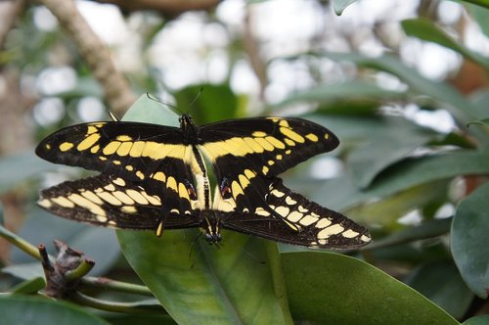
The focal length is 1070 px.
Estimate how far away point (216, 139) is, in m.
0.403
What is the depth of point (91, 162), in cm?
38.1
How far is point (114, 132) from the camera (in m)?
0.383
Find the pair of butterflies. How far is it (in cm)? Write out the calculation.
Position in the image: (183, 185)
Edges: (36, 153), (368, 232)
Size in the image = sqrt((368 - 36)^2 + (232 - 153)^2) = 341 px
Physical size: about 12.2 cm
Depth = focal length * physical size / size in the image = 1070 * 12.2 / 341 = 38.3 cm
